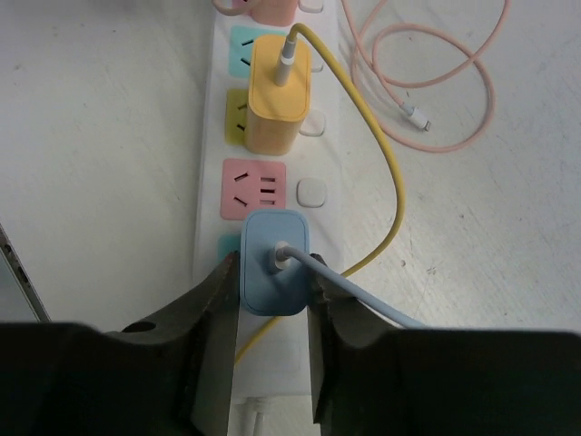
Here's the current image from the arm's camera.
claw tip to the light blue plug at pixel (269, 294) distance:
16 mm.
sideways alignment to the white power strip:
2 mm left.
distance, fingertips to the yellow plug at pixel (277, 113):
65 mm.
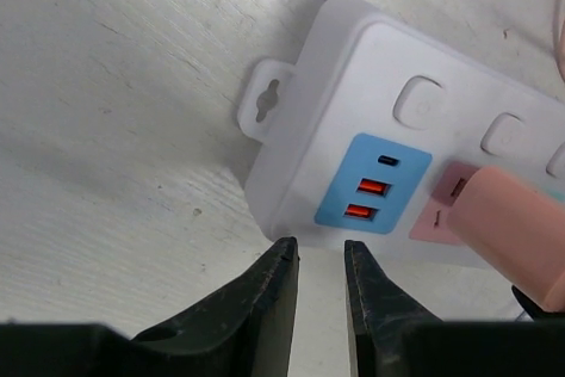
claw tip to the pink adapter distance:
65 mm.
